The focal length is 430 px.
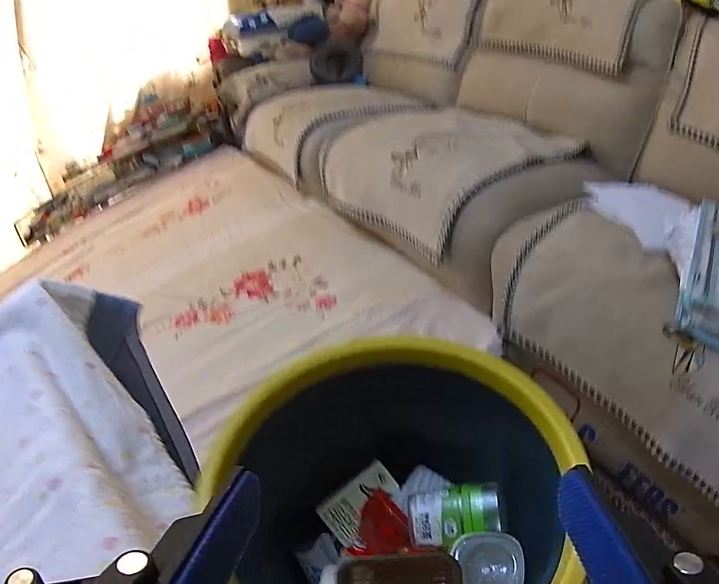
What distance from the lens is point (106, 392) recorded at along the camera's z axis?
28.7 cm

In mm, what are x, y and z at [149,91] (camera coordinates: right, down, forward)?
(-1270, -1246, 2193)

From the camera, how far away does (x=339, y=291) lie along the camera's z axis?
1111 millimetres

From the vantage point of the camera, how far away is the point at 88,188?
6.593 feet

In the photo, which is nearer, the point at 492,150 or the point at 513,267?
the point at 513,267

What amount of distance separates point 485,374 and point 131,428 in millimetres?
257

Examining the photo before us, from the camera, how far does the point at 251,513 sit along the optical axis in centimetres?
9.6

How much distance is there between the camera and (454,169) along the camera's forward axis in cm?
94.2

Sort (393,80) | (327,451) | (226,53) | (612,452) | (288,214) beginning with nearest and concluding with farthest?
(327,451) < (612,452) < (288,214) < (393,80) < (226,53)

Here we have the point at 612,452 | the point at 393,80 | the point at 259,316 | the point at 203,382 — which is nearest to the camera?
the point at 612,452

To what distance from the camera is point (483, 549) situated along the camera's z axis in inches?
9.07

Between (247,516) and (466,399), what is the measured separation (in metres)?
0.222

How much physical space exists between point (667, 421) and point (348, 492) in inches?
20.78

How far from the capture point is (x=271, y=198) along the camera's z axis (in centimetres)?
160.7

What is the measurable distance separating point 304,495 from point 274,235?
1153 millimetres

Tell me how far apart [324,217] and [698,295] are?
3.733ft

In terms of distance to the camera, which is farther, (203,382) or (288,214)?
(288,214)

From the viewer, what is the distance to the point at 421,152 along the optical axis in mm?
1036

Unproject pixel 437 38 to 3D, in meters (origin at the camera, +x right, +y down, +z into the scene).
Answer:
(0.271, -1.014, 1.482)

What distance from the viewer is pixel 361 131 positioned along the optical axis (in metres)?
1.243

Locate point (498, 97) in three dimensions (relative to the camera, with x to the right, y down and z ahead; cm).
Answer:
(44.2, -67.2, 130.7)

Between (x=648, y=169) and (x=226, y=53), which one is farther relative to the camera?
(x=226, y=53)

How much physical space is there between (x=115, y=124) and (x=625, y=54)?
2.534 meters
